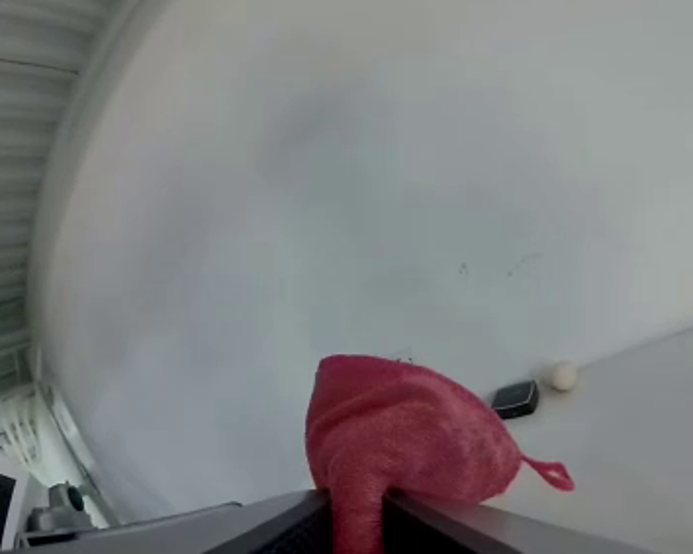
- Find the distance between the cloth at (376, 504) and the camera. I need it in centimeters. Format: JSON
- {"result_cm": 8.1}
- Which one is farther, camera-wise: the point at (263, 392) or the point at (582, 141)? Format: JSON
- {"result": "point at (263, 392)"}
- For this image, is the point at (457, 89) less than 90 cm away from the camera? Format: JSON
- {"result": true}
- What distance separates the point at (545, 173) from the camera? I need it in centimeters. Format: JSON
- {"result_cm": 35.1}
